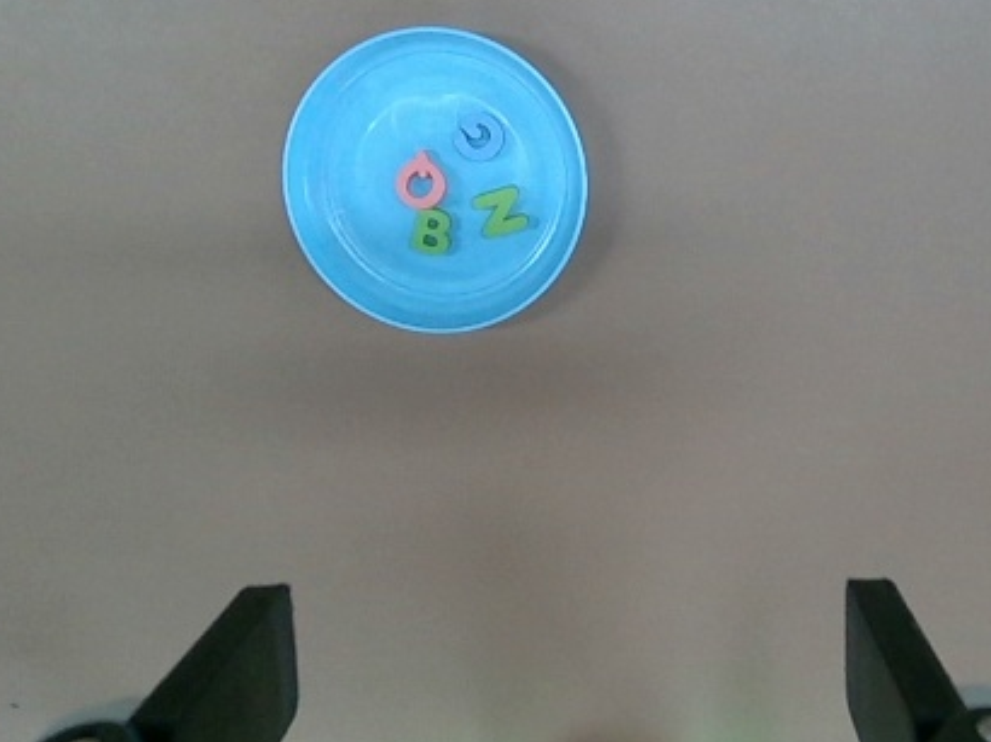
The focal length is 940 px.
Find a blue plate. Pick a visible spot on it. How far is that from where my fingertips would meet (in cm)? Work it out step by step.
Where the fingertips would meet: at (570, 598), depth: about 16.4 cm
Blue plate: at (436, 175), depth: about 61.8 cm
Forward = object depth - fingertip depth = 61.8 - 16.4 = 45.4 cm
Right of the fingertips: about -11.8 cm
Down from the fingertips: about -11.4 cm
Distance = sqrt(forward^2 + right^2 + down^2) = sqrt(45.4^2 + (-11.8)^2 + (-11.4)^2) = 48.3 cm
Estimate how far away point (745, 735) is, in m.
0.70
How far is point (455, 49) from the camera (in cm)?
59.6
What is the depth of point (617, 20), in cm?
60.2
